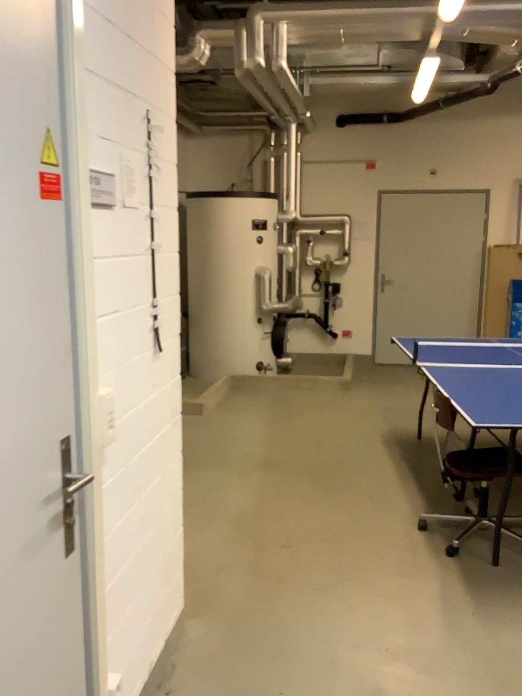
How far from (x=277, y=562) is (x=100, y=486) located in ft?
5.81

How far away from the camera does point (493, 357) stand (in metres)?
4.41

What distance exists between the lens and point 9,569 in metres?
1.42

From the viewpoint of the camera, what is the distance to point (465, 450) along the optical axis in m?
3.78

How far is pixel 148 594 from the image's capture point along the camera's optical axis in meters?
2.31

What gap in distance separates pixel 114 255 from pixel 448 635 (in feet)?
6.46

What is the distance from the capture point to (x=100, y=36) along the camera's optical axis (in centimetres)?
189

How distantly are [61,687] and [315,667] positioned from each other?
4.07ft

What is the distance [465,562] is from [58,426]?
8.16ft

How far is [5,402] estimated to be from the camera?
1405mm

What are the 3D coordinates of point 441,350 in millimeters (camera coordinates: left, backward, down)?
(-1107, -4583, 13)

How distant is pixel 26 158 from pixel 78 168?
10.7 inches

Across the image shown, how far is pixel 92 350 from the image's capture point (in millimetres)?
1845

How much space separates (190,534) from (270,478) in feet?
3.17

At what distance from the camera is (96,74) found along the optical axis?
1870 mm

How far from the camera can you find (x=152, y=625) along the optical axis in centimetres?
232

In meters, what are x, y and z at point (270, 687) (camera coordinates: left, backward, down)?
(-0.03, -2.54, 1.17)

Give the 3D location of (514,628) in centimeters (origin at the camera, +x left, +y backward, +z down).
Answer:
(-101, -293, 112)
